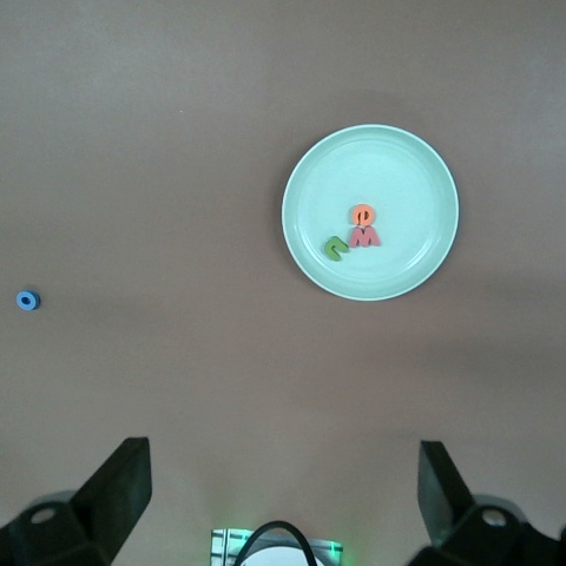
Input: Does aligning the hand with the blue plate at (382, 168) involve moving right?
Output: Yes
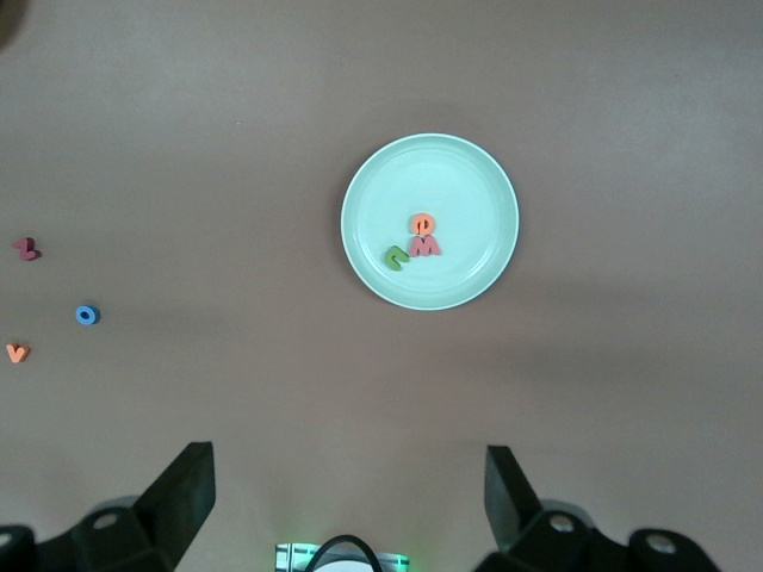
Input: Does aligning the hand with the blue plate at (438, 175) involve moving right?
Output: Yes
